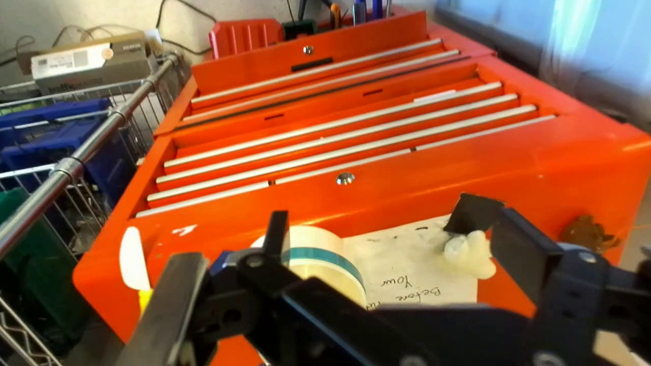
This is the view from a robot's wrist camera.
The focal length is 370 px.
Tell me the distance between the camera and the spot at pixel [98, 151]. Use m. No need to be exact. Digits only. 0.66
Distance from camera: which is greater, the spot at pixel [613, 282] or the spot at pixel [160, 210]? spot at pixel [160, 210]
I need the actual distance from the spot at pixel [405, 148] to the spot at pixel [104, 121], not the on-screen one. Use m. No need to be exact. Digits only. 0.63
Does the spot at pixel [330, 108] appear closer to the camera than the spot at pixel [247, 36] in this picture? (Y/N) Y.
How far away does the spot at pixel [104, 121] sit from the point where this was shot? Use m. No need to be exact. Digits only. 0.76
How far from the spot at pixel [613, 282] is the spot at pixel [98, 151]? Use m. No need to be exact. Digits only. 0.74
How far into the scene is the spot at pixel [405, 148], counting from the camera? Use m. No need to be exact. Digits only. 0.48
How far from the spot at pixel [247, 36] is the spot at pixel [330, 108]? Use m. No need to be exact. Digits only. 0.52
